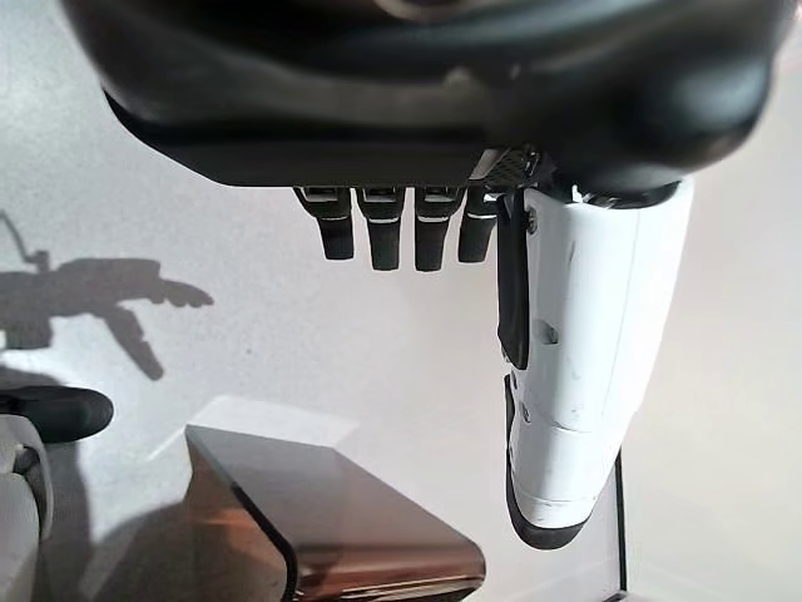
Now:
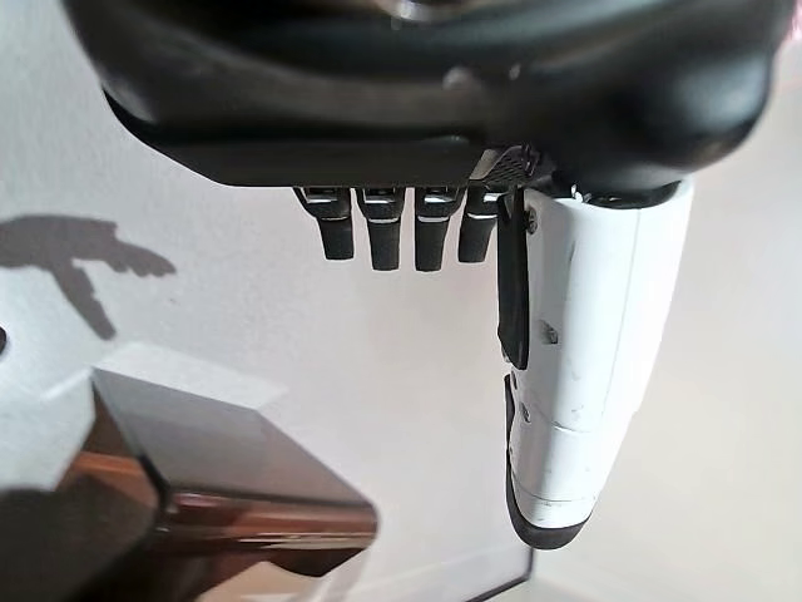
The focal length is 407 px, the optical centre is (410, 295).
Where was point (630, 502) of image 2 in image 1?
[723, 506]
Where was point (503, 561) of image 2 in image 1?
[592, 580]
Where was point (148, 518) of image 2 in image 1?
[279, 581]
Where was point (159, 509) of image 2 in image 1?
[289, 571]
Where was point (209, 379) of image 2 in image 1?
[289, 423]
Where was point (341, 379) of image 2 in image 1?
[409, 408]
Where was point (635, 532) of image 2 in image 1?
[734, 538]
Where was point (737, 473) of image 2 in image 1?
out of view
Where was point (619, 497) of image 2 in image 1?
[710, 501]
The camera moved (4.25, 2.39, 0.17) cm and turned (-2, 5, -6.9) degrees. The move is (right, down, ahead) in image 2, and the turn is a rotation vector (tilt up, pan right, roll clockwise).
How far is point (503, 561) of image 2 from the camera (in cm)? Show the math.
Match in image 1: (592, 580)
Lens distortion: small
Corrected for the turn = (592, 580) rotated by (2, -5, 6.9) degrees = (515, 568)
Shift in x = 515 − 503 = 12 px
Pixels from centre = 515 − 410 = 105 px
Depth = (focal length × move right − pixels from centre × move ahead) / shift = (407 × 4.25 − 105 × 0.17) / 12 = (1729.75 − 17.85) / 12 = 1711.9 / 12 = 142.7 cm
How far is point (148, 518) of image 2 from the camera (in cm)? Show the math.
Match in image 1: (279, 581)
Lens distortion: small
Corrected for the turn = (279, 581) rotated by (2, -5, 6.9) degrees = (209, 550)
Shift in x = 209 − 148 = 61 px
Pixels from centre = 209 − 410 = -201 px
Depth = (focal length × move right − pixels from centre × move ahead) / shift = (407 × 4.25 − (-201) × 0.17) / 61 = (1729.75 − (-34.17)) / 61 = 1763.92 / 61 = 28.9 cm
